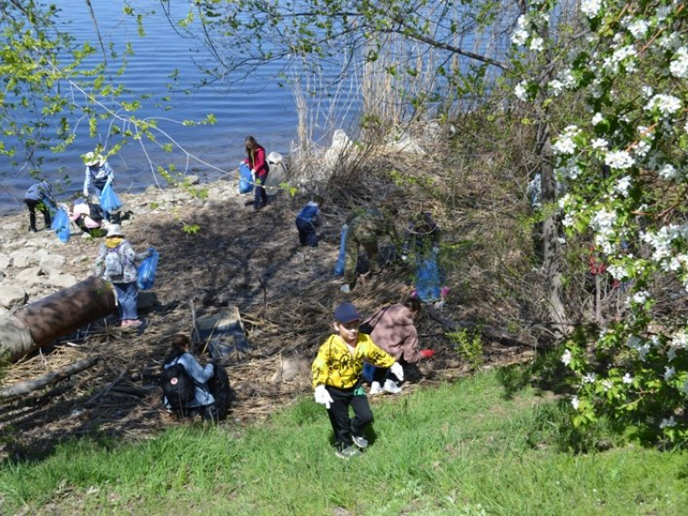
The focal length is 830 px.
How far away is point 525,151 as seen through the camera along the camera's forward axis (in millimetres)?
7754

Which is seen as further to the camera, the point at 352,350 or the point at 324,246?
the point at 324,246

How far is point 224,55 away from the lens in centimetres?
999

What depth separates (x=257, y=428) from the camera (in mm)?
7639

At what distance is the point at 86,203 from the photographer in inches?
599

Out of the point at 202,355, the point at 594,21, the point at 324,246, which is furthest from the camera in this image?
the point at 324,246

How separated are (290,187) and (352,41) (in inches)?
109

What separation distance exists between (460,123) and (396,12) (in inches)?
48.2

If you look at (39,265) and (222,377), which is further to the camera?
(39,265)

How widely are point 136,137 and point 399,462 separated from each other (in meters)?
2.99

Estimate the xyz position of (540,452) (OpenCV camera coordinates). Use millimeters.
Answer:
(1398, 1388, 5890)

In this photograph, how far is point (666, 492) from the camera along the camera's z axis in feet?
16.3

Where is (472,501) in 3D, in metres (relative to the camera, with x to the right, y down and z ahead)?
(0.80, 1.51, 5.11)

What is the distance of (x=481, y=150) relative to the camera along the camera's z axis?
8175 mm

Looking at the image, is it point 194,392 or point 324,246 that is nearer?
point 194,392

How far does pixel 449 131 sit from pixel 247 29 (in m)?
2.42

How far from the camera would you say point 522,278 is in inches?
315

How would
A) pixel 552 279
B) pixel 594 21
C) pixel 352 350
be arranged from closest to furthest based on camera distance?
pixel 594 21 < pixel 352 350 < pixel 552 279

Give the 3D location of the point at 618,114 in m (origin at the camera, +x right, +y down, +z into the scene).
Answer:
(1.61, -0.84, 4.86)

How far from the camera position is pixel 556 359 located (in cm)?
788

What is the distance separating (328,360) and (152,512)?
5.52ft

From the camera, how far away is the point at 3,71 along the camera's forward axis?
5.91 m

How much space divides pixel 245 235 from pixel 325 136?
10.1 ft
